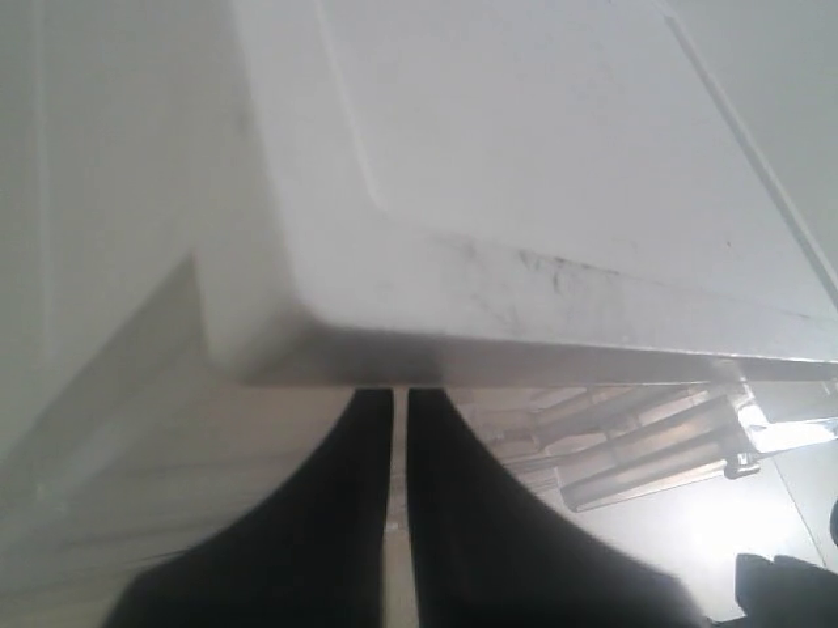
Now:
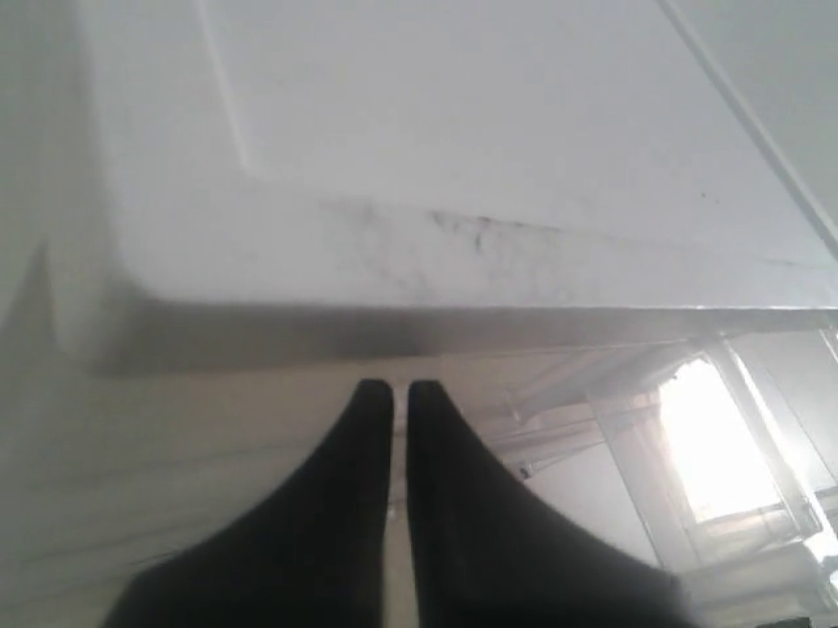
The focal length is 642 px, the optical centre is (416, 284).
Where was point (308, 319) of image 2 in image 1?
[427, 346]
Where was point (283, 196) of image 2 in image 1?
[407, 232]
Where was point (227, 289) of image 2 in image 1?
[372, 316]
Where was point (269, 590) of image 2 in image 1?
on the gripper
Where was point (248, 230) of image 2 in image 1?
[384, 263]
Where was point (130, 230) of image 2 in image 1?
[300, 259]
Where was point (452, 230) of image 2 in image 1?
[535, 270]
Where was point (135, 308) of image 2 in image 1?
[303, 328]
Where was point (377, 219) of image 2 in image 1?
[478, 256]
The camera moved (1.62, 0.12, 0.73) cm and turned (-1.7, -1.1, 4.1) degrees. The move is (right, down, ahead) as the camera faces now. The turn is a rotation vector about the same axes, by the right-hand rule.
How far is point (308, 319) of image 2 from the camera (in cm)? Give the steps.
Match in image 1: (427, 346)
Lens distortion: small
With the camera's turn undone = (427, 346) rotated by (1.7, 1.1, -4.1) degrees = (443, 325)
Shift in x = 443 − 308 = 135 px
Pixels from centre = 443 − 416 = 27 px
Depth = (focal length × move right − pixels from centre × move ahead) ÷ shift = (642 × 1.62 − 27 × 0.73) ÷ 135 = (1040.04 − 19.71) ÷ 135 = 1020.33 ÷ 135 = 7.6 cm
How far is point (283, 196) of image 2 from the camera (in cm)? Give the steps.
Match in image 1: (407, 232)
Lens distortion: small
With the camera's turn undone = (407, 232) rotated by (1.7, 1.1, -4.1) degrees = (415, 213)
Shift in x = 415 − 283 = 132 px
Pixels from centre = 415 − 416 = -1 px
Depth = (focal length × move right − pixels from centre × move ahead) ÷ shift = (642 × 1.62 − (-1) × 0.73) ÷ 132 = (1040.04 − (-0.73)) ÷ 132 = 1040.77 ÷ 132 = 7.9 cm
